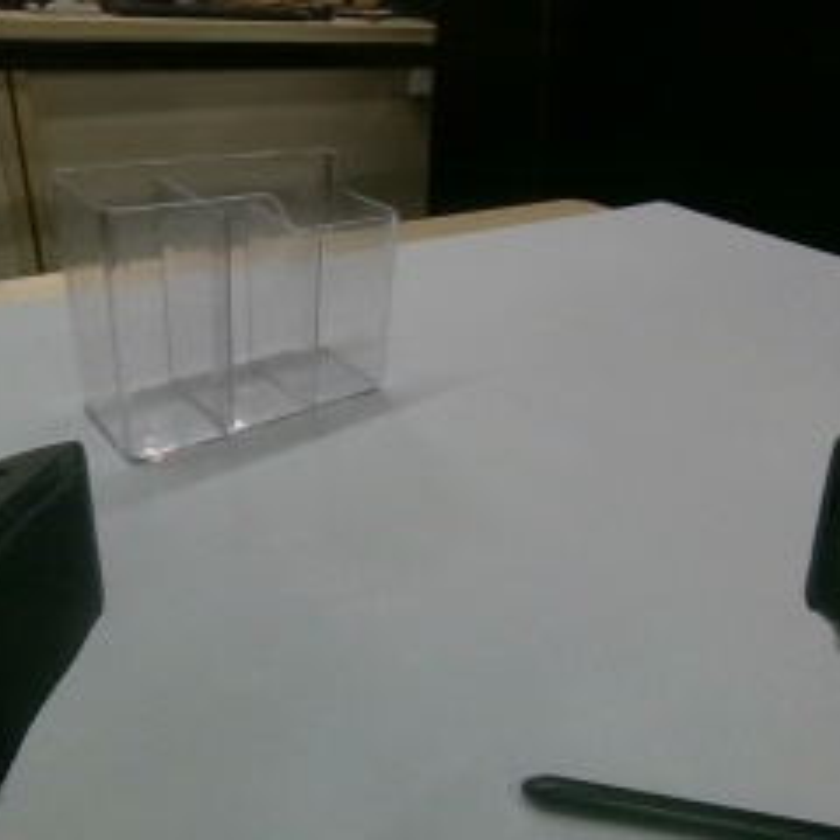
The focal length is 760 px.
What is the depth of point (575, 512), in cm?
28.9
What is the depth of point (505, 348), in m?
0.42
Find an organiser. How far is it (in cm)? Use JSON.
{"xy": [225, 250], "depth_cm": 26.8}
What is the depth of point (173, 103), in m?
1.50
